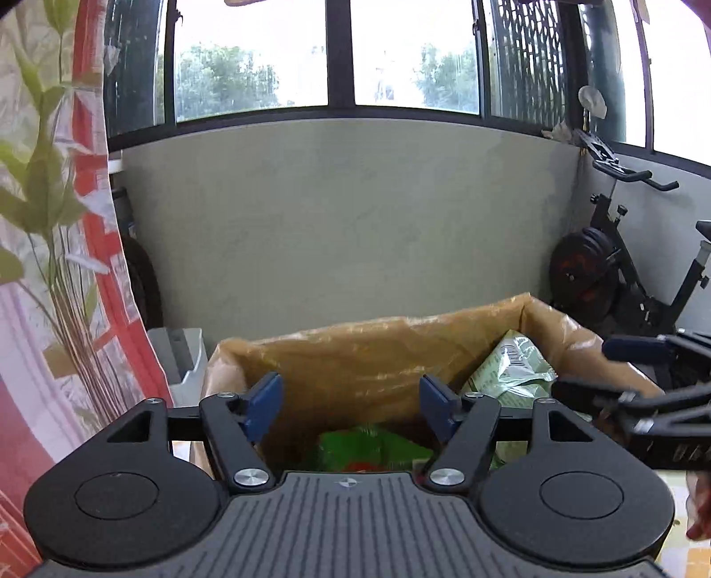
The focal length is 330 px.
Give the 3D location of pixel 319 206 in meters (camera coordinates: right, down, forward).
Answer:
(-0.116, -0.378, 1.287)

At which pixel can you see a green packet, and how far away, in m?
(373,449), 0.285 m

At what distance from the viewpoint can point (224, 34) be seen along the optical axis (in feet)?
3.316

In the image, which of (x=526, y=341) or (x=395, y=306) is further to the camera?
(x=395, y=306)

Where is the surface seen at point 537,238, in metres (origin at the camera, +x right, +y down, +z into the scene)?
(1.043, -0.347, 1.602)

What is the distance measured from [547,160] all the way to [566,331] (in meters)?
1.656

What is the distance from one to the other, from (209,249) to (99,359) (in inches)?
33.34

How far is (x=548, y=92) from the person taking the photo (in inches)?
57.64

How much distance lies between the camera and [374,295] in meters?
1.507

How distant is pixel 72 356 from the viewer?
1.254ft

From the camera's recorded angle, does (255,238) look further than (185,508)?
Yes

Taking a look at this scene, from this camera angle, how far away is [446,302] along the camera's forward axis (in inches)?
63.95

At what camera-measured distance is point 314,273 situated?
1.394 m

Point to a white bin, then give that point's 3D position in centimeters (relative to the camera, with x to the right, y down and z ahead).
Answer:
[187,356], at (-52.4, 18.0, 98.0)

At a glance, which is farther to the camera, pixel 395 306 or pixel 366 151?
pixel 395 306

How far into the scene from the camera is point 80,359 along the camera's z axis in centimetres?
40.2

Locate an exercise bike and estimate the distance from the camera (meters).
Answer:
(622, 275), 1.161 meters

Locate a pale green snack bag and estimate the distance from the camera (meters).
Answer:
(511,378), 0.260 meters

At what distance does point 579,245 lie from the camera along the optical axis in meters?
1.358

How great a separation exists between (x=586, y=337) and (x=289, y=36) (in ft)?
5.015

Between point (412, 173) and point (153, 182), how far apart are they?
1059 mm
